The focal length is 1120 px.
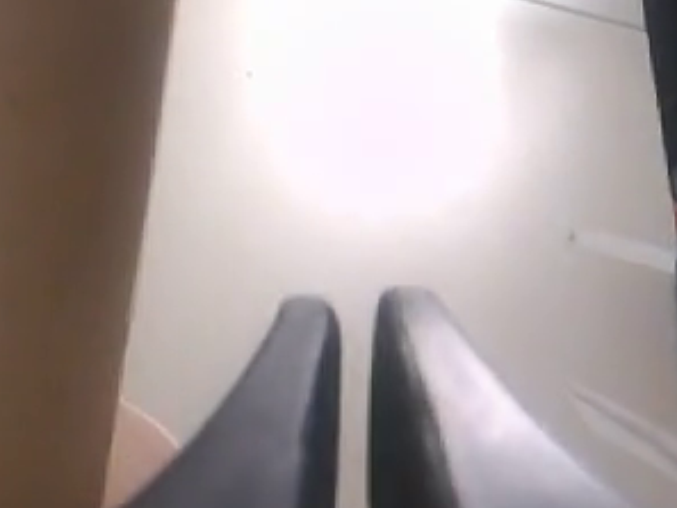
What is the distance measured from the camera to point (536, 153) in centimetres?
60.1

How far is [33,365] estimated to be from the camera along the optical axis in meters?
0.28

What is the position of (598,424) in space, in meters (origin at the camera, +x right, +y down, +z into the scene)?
(0.100, 0.065, 0.442)

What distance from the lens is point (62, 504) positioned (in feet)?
1.03

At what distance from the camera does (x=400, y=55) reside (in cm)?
66.8

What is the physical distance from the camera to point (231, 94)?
0.60 m

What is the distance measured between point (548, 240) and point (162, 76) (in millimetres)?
321

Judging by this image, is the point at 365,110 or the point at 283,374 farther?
the point at 365,110

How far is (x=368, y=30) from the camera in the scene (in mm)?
689

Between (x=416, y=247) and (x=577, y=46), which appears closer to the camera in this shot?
(x=416, y=247)

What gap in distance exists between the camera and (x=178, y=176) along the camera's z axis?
527 millimetres

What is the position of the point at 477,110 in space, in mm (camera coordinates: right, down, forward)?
(79, -81, 630)

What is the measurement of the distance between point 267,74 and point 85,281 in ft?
1.22

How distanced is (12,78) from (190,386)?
21.1cm

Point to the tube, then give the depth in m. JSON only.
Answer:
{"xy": [64, 85], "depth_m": 0.232}

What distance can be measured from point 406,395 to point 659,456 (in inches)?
14.26

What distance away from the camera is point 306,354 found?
0.333 feet

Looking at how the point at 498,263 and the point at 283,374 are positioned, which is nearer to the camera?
the point at 283,374
